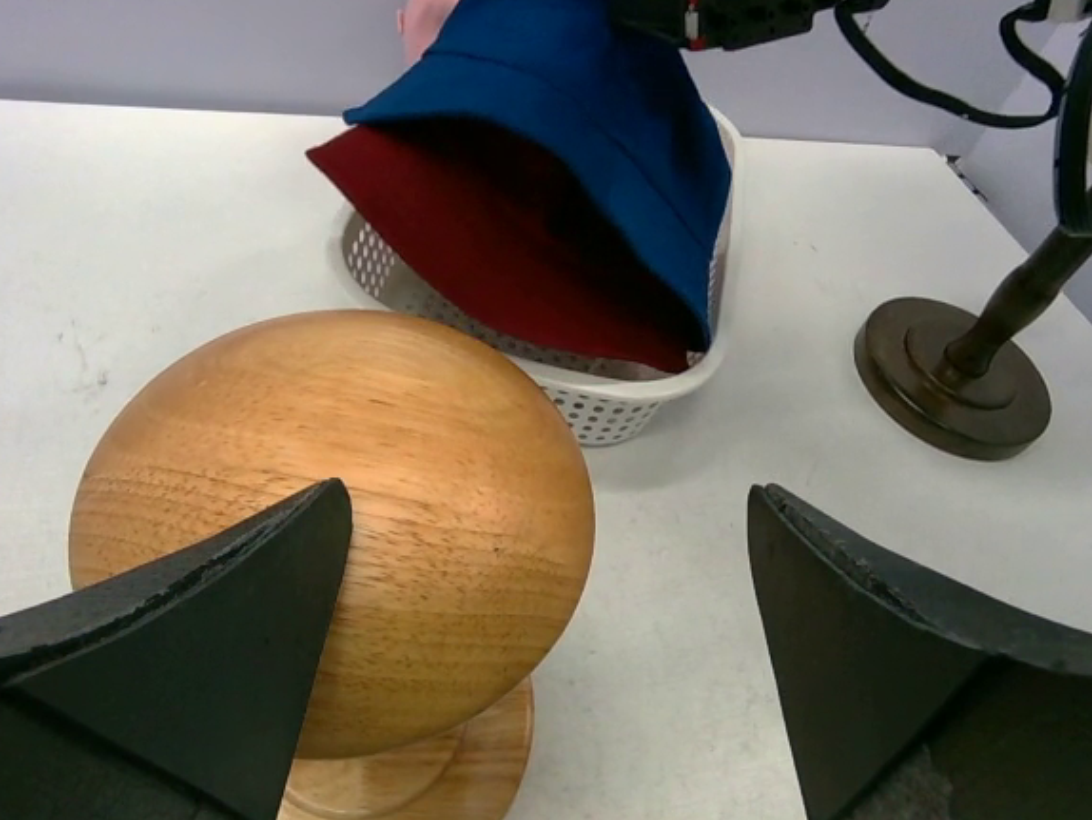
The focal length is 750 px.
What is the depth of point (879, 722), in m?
0.085
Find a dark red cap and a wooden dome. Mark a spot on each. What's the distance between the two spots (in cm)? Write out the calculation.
Dark red cap: pixel (484, 231), depth ~ 36.6 cm
Wooden dome: pixel (352, 461), depth ~ 16.5 cm
Gap in the image plane ~ 9.9 cm
Depth gap = 36.6 - 16.5 = 20.1 cm
Distance = sqrt(gap in the image plane**2 + depth gap**2) = sqrt(9.9**2 + 20.1**2) = 22.4 cm
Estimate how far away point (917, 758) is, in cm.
7.6
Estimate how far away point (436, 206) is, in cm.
35.3
